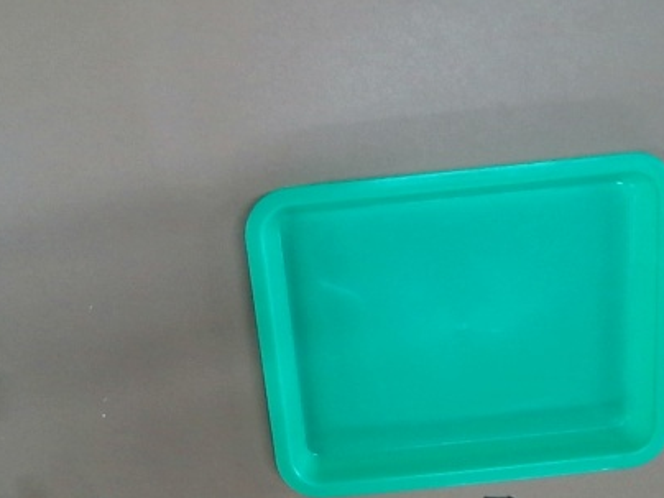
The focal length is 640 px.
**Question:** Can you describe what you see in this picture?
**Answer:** An empty green tray with rounded corners sits on a plain grey surface.

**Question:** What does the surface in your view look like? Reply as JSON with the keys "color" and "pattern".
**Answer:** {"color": "grey", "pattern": "plain"}

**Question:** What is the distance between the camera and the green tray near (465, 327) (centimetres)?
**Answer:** about 52.9 centimeters

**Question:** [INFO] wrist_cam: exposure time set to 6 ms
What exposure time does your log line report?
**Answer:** 6 ms

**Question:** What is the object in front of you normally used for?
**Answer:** It is normally used for holding or carrying things.

